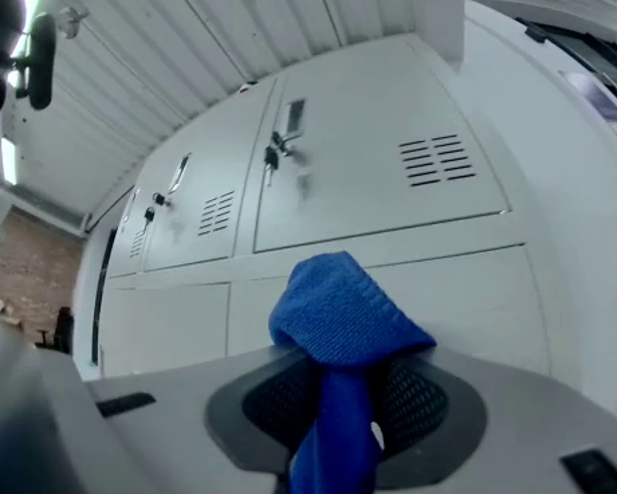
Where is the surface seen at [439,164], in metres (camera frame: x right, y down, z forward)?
(0.125, -0.082, 0.163)

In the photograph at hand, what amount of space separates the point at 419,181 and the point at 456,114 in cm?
11.3

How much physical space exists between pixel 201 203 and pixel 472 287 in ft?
1.225

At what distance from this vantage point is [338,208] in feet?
0.648

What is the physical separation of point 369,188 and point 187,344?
288 millimetres

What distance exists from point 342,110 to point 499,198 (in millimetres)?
229

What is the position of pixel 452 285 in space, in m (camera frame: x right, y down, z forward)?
(0.109, 0.030, 0.129)

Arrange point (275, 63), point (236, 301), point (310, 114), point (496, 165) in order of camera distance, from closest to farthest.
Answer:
point (496, 165), point (236, 301), point (310, 114), point (275, 63)

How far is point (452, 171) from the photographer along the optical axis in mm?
155

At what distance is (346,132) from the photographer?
23.1cm

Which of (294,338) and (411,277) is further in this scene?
(411,277)

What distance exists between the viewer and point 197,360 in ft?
0.720

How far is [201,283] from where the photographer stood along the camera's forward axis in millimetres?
254

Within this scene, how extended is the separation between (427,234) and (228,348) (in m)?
0.227

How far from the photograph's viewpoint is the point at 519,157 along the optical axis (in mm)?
125

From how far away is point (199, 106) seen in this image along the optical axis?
1482 mm

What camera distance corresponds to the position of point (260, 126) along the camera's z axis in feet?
1.068

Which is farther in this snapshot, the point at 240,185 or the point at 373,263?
the point at 240,185

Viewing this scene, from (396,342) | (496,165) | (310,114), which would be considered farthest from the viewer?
(310,114)

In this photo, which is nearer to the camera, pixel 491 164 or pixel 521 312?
pixel 521 312

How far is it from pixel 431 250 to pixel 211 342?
24.9cm

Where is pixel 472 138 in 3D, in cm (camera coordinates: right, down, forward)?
(16.8, -11.5, 15.3)

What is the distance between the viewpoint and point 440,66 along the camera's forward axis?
0.206 meters
